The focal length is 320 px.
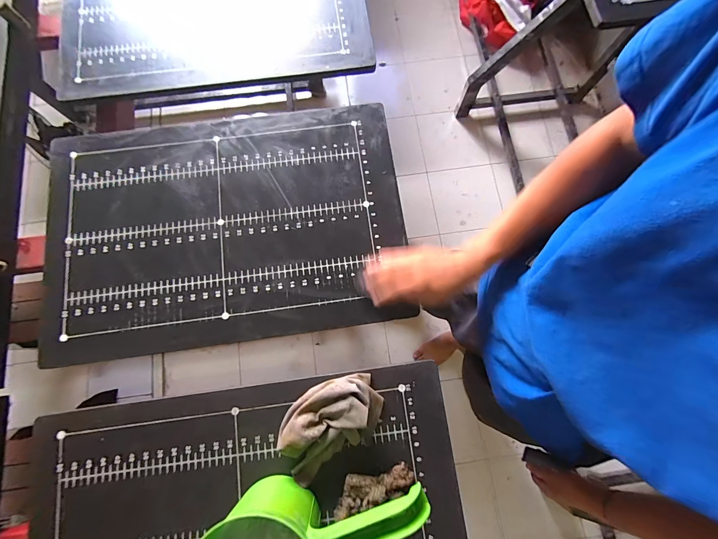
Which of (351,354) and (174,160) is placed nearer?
(174,160)

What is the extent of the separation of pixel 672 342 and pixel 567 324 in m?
0.092

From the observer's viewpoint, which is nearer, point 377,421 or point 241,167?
point 377,421

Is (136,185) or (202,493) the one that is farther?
(136,185)

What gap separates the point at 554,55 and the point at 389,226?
6.047ft

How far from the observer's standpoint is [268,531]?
37.2 cm

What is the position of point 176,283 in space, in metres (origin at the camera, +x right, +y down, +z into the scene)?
(-0.298, 0.023, 0.525)

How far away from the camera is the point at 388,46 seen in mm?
1773

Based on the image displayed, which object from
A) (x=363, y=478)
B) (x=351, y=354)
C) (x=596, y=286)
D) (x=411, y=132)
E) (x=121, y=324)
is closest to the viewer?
(x=596, y=286)

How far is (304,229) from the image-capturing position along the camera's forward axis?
544 mm

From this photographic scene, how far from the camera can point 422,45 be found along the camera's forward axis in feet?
5.777

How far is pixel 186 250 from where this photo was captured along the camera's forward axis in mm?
535

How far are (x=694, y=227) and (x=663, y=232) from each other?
19 millimetres

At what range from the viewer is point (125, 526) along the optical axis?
454mm

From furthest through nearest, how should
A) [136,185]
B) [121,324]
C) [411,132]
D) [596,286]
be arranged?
[411,132], [136,185], [121,324], [596,286]

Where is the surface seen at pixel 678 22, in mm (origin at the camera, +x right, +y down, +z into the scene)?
(249, -192, 249)

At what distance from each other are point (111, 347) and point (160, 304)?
95mm

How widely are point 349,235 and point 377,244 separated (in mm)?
51

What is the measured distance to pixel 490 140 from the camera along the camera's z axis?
162.3cm

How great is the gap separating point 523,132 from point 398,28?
3.002 feet

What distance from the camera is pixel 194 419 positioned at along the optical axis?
47.5 centimetres

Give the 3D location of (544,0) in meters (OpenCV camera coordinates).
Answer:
(0.908, -1.316, 1.571)

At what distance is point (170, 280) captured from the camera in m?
0.526
